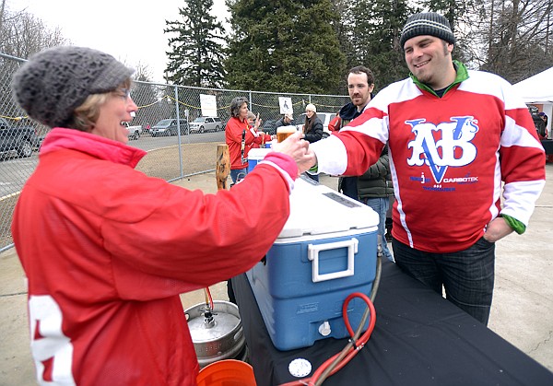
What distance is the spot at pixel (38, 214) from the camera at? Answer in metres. 0.996 m
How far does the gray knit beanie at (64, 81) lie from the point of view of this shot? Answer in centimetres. 103.3 cm
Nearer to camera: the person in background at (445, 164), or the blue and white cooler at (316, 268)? the blue and white cooler
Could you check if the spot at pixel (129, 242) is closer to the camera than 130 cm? yes
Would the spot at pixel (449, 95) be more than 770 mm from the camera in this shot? yes
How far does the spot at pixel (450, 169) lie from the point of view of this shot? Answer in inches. 65.4 in
